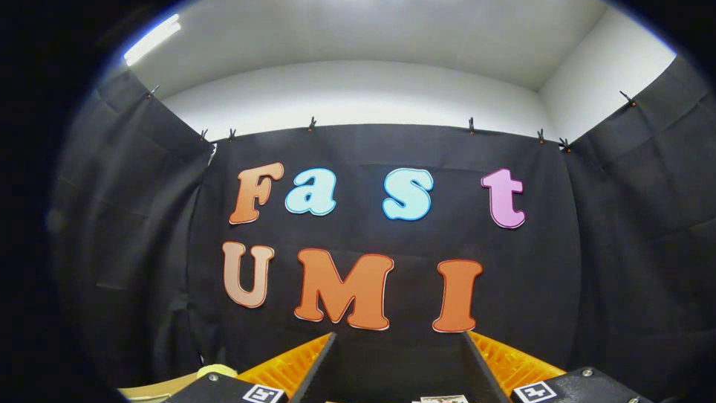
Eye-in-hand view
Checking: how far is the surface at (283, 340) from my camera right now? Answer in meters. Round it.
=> 0.80 m
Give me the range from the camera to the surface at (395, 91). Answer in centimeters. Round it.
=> 164 cm
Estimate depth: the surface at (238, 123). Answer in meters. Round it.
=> 1.67 m
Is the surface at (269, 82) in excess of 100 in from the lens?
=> no
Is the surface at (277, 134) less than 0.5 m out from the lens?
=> no
